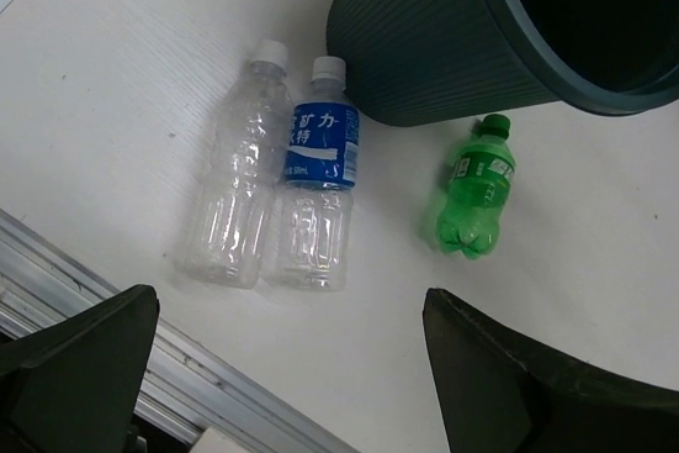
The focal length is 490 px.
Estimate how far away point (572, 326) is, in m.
0.606
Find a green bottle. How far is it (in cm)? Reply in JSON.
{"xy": [468, 222], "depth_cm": 47.8}
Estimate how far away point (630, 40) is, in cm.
36.0
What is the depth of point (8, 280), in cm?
38.2
